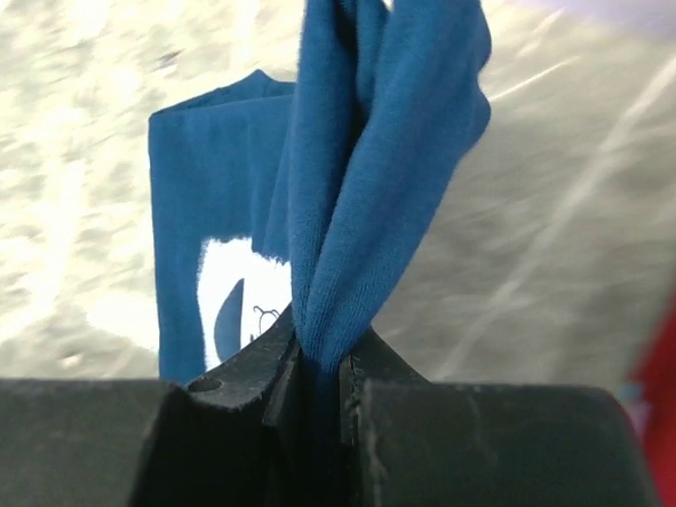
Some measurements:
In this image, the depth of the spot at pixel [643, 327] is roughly 23 cm.
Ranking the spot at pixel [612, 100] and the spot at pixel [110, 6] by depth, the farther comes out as the spot at pixel [110, 6].
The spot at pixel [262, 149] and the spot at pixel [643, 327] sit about 23 cm from each other.
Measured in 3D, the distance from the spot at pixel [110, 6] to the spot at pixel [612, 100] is 31 cm.
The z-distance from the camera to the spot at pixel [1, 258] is 30 cm.
